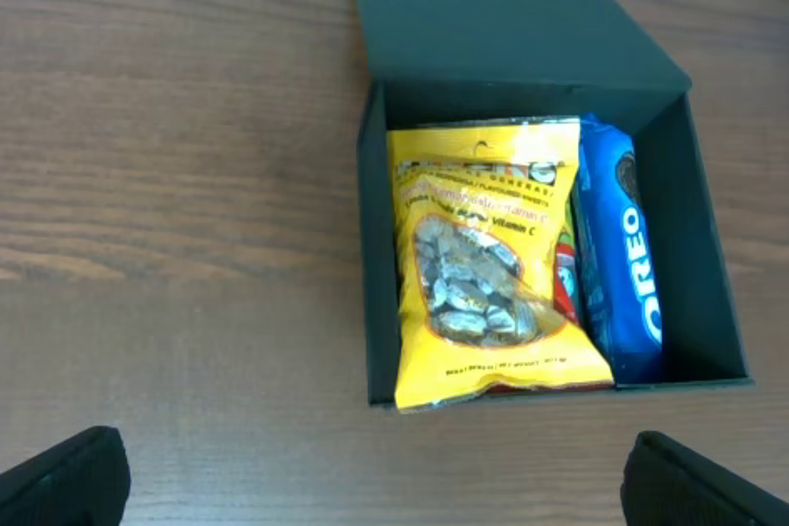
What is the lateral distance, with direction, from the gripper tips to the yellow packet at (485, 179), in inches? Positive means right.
2.4
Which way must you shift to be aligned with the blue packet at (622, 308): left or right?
right
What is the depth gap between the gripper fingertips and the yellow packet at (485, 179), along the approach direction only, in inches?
8.5
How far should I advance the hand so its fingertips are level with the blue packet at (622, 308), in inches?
8.5
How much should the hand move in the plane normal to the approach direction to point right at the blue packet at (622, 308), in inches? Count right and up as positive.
[6.1, -3.8]
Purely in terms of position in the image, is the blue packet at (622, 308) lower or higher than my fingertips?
higher
